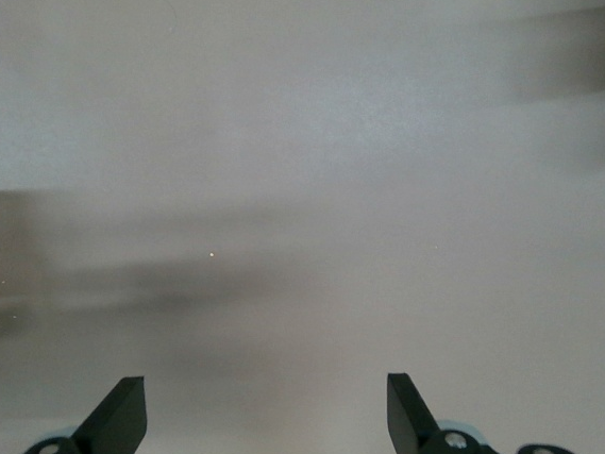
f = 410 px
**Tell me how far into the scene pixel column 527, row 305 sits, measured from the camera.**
Estimated at 58.7 centimeters.

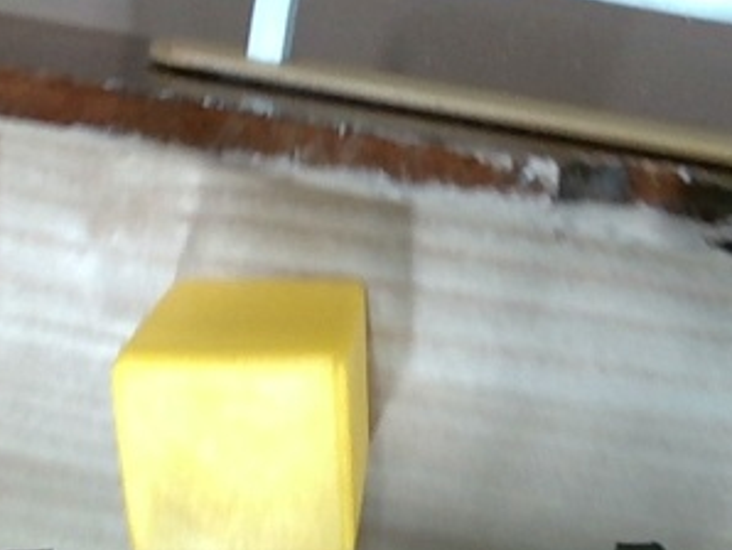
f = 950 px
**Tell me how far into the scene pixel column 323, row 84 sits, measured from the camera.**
Estimated at 18.5 centimeters.

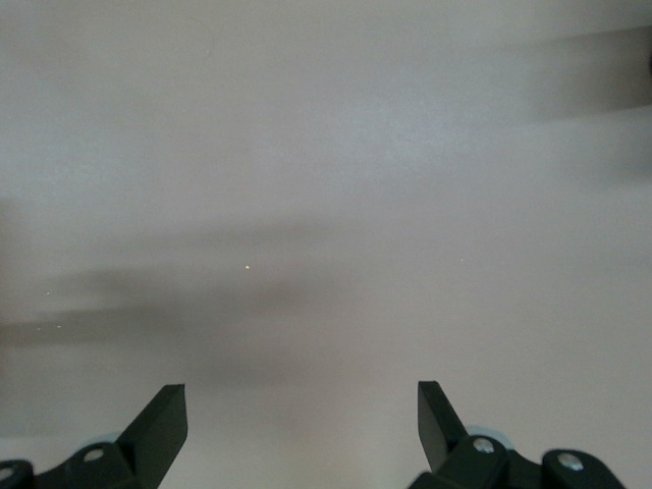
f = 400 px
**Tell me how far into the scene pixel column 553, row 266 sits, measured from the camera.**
Estimated at 57.0 centimeters.

